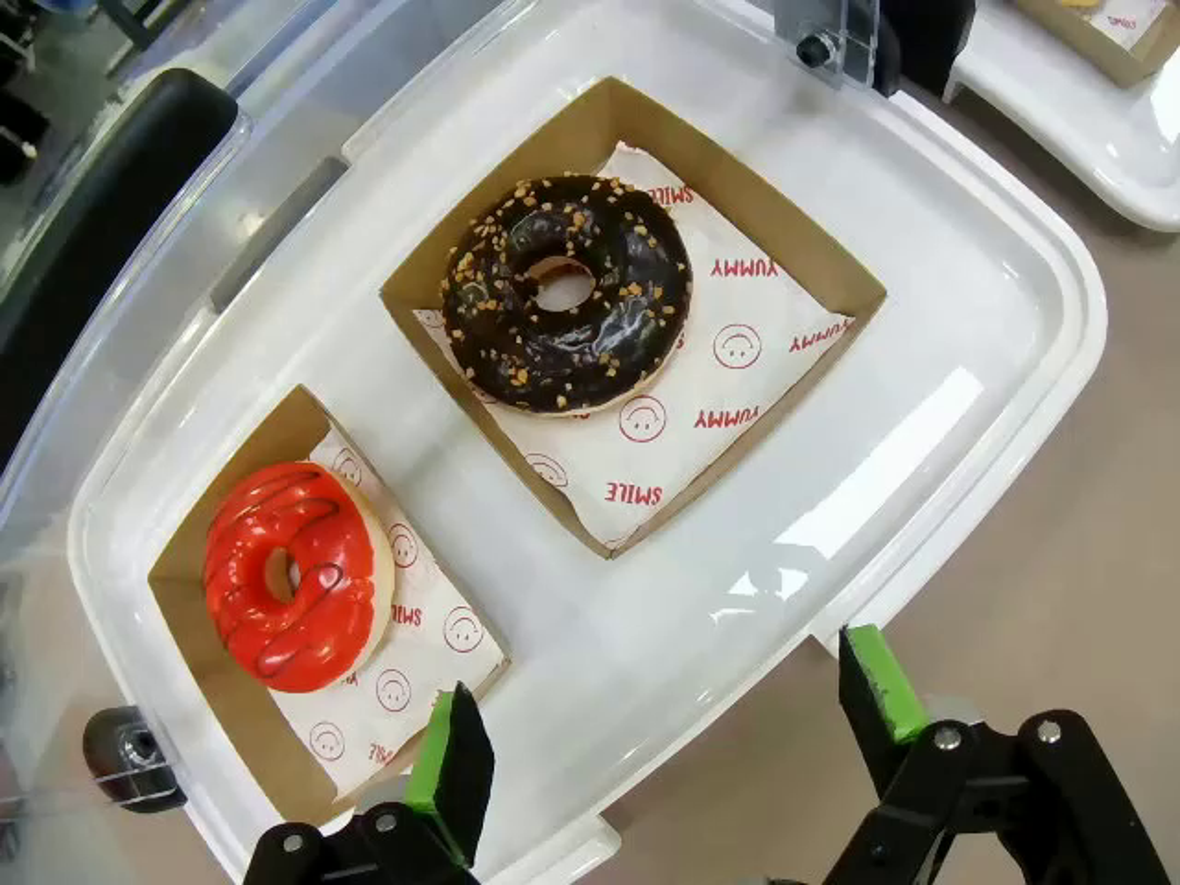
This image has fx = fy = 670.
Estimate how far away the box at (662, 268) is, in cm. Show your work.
Physical span ≈ 14.2 cm
Opposite edges: (490, 441), (756, 175)
Span in pixels = √((756 − 490)² + (441 − 175)²) = 376 px
Depth = focal length × physical span ÷ span in pixels = 670 × 14.2 ÷ 376 = 25.3 cm
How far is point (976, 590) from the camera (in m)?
0.216
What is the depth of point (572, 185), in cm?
23.7
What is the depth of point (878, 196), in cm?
23.4
